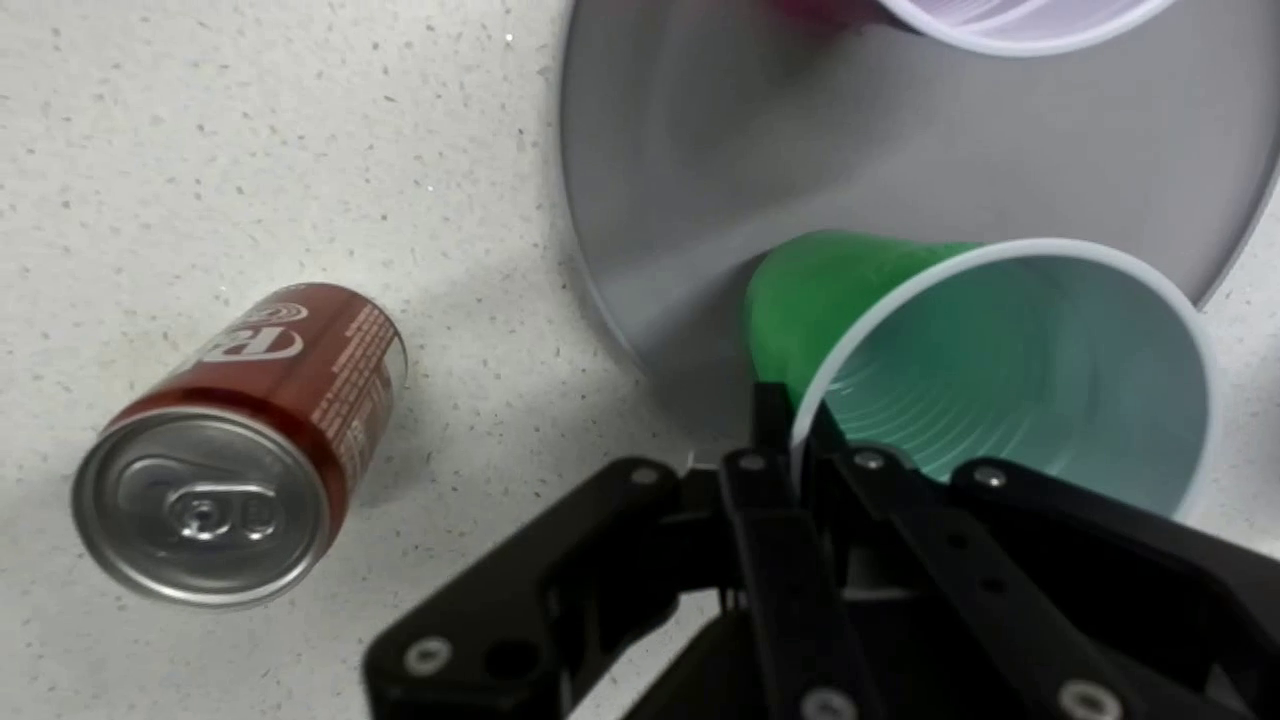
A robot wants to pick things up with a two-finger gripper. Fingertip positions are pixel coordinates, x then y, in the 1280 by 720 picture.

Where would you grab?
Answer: [[115, 364], [381, 527]]

